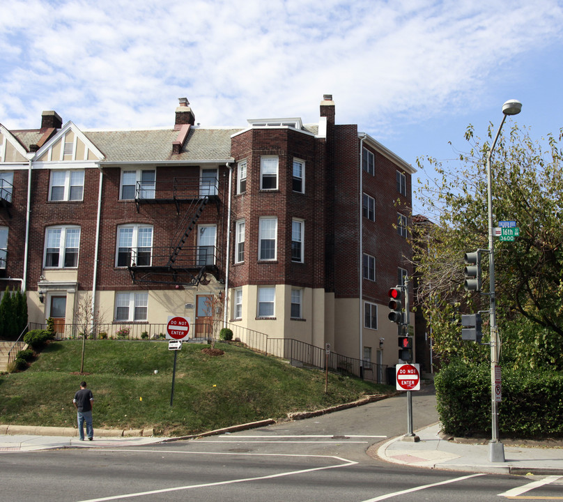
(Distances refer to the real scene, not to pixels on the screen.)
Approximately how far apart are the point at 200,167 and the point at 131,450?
19365mm

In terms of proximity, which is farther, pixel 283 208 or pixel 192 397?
pixel 283 208

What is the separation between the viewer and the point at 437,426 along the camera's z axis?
20297mm

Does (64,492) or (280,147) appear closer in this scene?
(64,492)

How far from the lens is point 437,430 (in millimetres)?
19297

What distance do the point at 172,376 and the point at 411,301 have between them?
21.9 m

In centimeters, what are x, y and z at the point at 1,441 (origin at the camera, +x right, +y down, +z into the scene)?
(-759, 517, 1728)

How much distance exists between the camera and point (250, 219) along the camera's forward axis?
30.6m

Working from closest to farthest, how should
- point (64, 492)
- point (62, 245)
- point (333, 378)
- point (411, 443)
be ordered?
point (64, 492)
point (411, 443)
point (333, 378)
point (62, 245)

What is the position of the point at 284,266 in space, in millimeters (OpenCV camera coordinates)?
(147, 737, 29922)

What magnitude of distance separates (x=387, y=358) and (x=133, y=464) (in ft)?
78.7

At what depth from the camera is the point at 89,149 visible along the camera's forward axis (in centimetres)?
3406

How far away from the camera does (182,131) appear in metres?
35.4

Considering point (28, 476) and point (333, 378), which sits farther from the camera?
point (333, 378)

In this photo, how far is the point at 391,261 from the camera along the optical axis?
36.8 metres

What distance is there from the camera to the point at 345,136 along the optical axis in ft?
112

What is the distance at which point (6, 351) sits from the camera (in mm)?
27188

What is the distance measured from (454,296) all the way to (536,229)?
4149mm

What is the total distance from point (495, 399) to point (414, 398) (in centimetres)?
1460

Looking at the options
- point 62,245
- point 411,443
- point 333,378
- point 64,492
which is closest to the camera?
point 64,492

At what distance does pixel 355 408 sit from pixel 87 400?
11072mm

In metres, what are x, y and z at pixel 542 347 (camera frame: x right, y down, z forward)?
(7.41, 2.74, 18.08)

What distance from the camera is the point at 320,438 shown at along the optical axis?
60.7 feet
